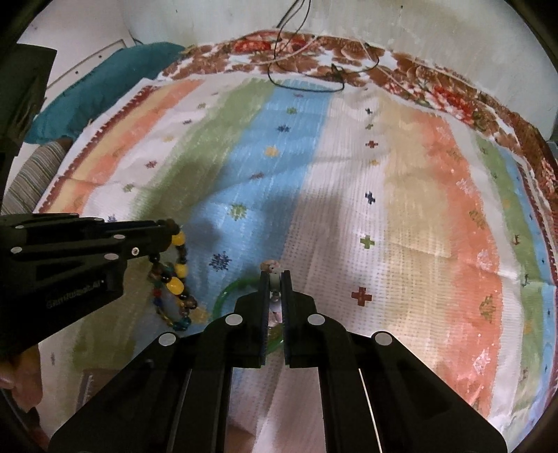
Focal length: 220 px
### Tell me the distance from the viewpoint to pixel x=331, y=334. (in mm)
69mm.

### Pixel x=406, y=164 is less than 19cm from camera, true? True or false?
False.

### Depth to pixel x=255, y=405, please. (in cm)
13.4cm.

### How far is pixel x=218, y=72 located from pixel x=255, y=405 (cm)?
71.3cm.

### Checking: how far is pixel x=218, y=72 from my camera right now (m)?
0.485m.

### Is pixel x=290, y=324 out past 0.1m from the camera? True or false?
False.

